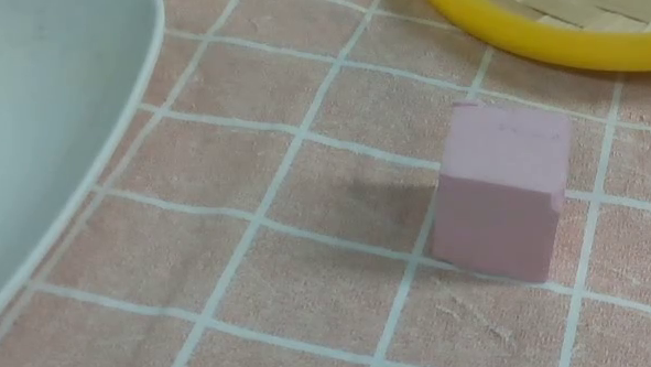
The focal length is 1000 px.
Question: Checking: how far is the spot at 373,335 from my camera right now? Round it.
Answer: 27 centimeters

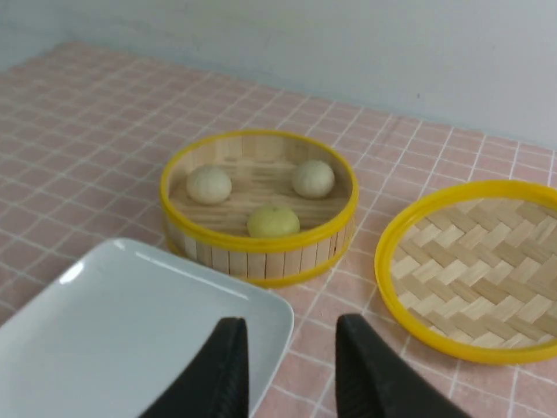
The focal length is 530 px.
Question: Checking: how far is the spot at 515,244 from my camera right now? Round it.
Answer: 55 centimeters

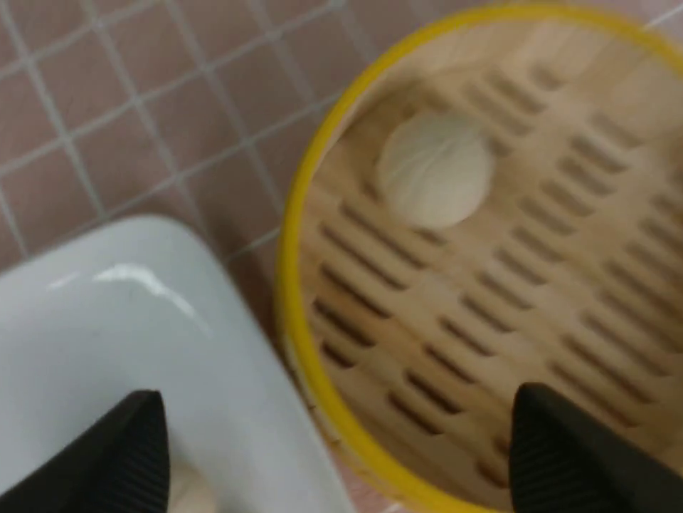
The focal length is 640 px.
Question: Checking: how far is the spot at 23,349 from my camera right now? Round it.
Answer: 31 centimeters

